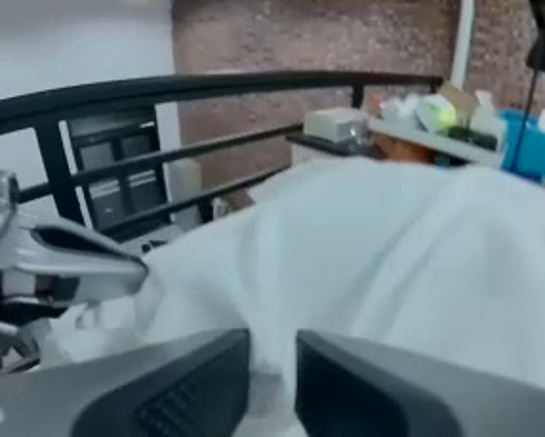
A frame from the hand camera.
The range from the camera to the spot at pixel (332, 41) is 2.98 meters.
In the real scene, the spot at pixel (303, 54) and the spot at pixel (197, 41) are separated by 2.74 meters, point to point.
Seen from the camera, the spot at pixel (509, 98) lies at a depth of 1.93 meters.
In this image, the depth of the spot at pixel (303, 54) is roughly 3.33 meters.
